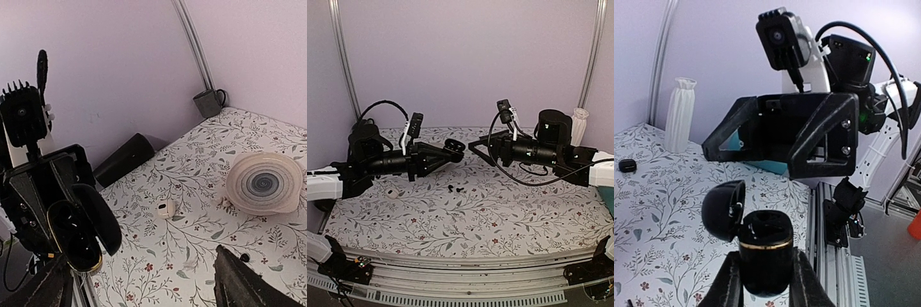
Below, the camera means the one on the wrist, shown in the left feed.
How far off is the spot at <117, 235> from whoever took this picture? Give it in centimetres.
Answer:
11.6
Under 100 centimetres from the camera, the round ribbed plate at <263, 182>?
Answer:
yes
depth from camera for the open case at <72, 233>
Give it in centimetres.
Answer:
12.3
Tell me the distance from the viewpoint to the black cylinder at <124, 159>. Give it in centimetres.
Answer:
70.7
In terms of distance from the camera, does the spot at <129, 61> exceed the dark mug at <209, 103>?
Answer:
no
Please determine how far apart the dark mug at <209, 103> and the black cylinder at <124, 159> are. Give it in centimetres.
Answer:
37.5
